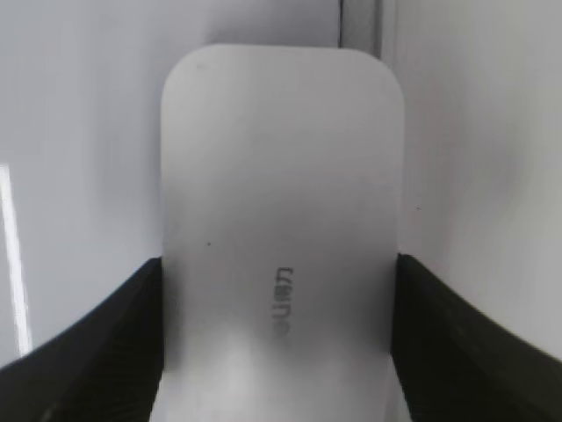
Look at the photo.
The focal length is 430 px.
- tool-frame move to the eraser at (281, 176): Right by 0.1 cm, then up by 3.4 cm, then back by 0.2 cm
